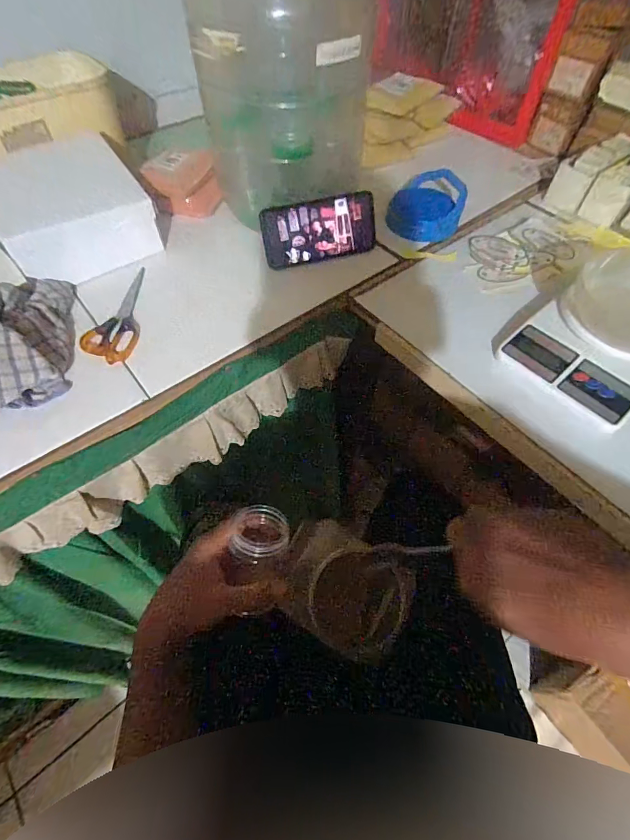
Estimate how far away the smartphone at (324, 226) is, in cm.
55.1
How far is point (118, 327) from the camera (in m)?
0.501
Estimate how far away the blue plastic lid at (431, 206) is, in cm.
60.7
